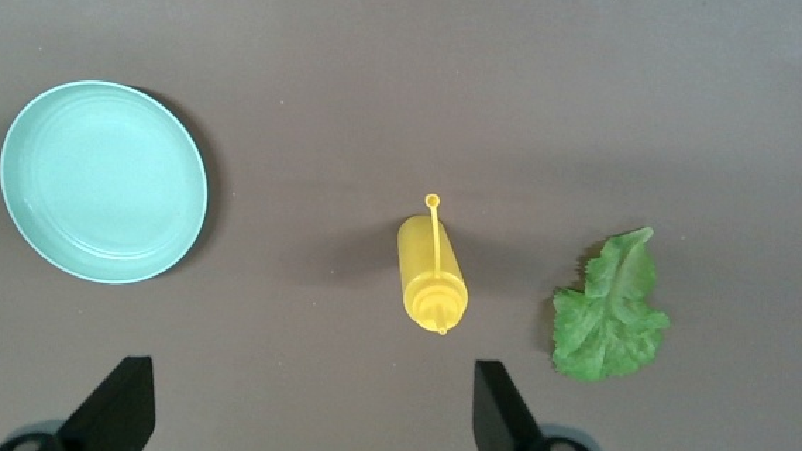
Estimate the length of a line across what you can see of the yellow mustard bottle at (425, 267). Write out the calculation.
Physical span ≈ 4.6 cm
Edge pixels: (401, 275), (456, 258)
Span in the image = √((456 − 401)² + (275 − 258)²) = 58 px
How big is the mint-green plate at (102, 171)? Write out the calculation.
Physical span ≈ 19.7 cm
Edge pixels: (2, 181), (206, 181)
Span in the image = 206 − 2 = 204 px
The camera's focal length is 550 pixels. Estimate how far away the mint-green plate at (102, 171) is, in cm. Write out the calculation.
Depth = focal length × physical span ÷ span in the image = 550 × 19.7 ÷ 204 = 53.1 cm
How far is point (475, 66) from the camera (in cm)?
49.7
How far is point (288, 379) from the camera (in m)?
0.582
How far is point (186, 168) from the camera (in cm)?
52.2
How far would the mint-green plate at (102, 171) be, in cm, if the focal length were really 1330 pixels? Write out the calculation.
Depth = focal length × physical span ÷ span in the image = 1330 × 19.7 ÷ 204 = 128.4 cm
